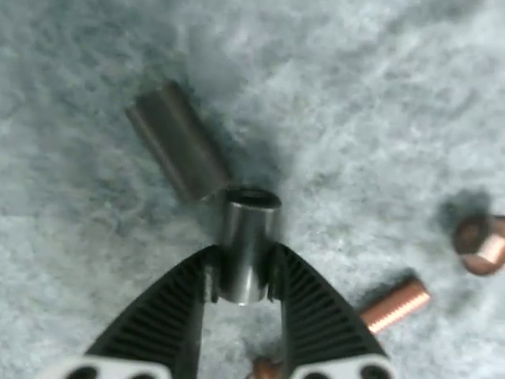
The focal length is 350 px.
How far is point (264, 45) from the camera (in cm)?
10.5
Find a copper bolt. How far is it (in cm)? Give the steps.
Pixel: (479, 236)
Edge pixels: (478, 215), (478, 275)
Span in the image = 275 - 215 = 60 px
True span ≈ 1.8 cm
Depth = focal length × true span / span in the image = 350 × 1.8 / 60 = 10.5 cm
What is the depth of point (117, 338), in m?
0.08
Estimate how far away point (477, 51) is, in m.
0.10
